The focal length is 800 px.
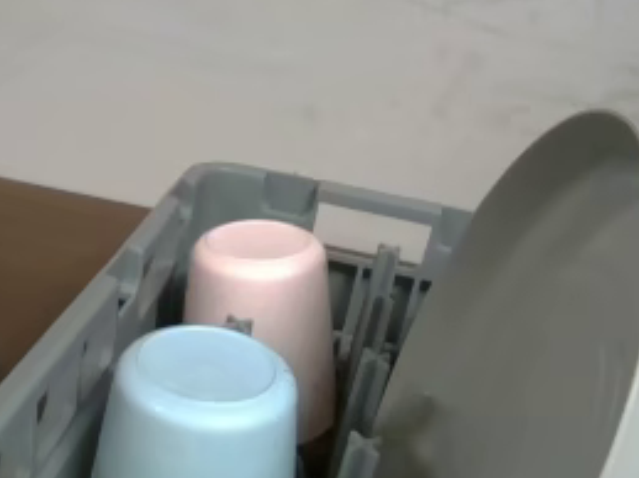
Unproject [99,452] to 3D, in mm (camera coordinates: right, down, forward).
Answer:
(-69, 67, 241)

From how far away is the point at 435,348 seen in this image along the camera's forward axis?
0.309m

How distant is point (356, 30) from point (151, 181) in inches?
7.49

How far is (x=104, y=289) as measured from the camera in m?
0.296

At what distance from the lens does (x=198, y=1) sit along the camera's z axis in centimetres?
58.1

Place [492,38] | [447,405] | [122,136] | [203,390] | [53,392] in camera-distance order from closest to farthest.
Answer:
[203,390]
[53,392]
[447,405]
[492,38]
[122,136]

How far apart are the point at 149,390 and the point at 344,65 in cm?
40.4

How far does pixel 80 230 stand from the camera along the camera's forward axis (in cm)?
57.6

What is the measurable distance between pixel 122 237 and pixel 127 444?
1.199ft

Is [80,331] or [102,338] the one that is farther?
[102,338]

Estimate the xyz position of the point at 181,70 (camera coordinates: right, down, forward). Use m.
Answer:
(-0.104, -0.125, 0.599)

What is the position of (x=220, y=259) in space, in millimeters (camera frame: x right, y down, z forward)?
(-41, 9, 327)

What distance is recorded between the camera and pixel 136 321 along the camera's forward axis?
1.135 ft

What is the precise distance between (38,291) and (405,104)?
28.8 centimetres

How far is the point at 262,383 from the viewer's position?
240 millimetres

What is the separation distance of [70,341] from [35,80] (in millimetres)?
410

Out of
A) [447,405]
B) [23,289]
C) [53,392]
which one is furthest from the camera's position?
[23,289]

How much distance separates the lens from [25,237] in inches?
21.48

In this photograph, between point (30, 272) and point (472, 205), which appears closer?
point (30, 272)

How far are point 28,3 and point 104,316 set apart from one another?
1.269 ft

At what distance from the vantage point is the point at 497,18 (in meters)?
0.572

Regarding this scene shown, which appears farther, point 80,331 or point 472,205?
point 472,205

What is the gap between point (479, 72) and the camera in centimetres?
58.5
